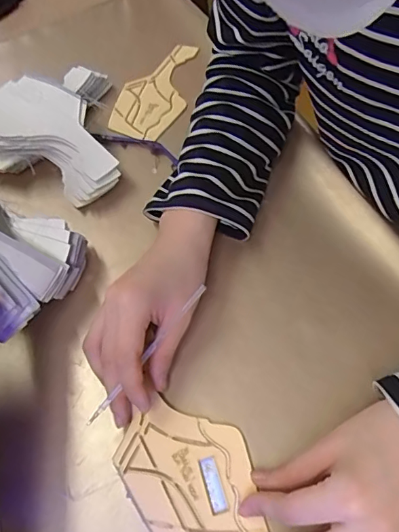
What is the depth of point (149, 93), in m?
0.558
